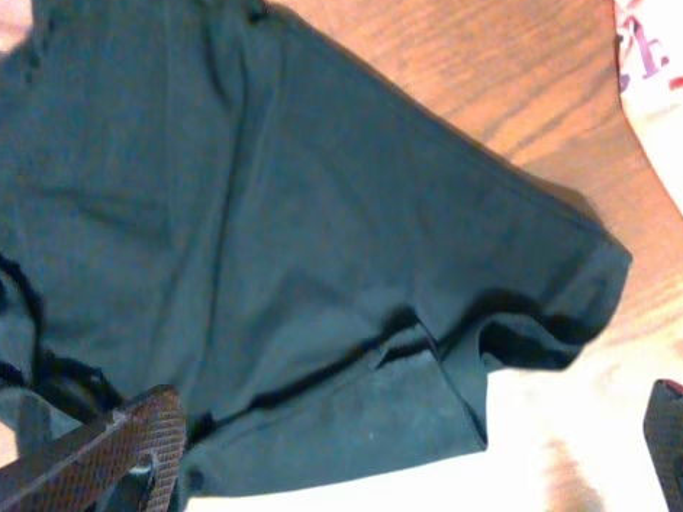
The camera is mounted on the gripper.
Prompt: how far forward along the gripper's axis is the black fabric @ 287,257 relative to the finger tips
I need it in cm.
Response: 25.6 cm

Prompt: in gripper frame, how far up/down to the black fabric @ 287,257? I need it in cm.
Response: 8.6 cm down

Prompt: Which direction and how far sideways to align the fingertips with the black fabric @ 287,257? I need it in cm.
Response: 9.7 cm left

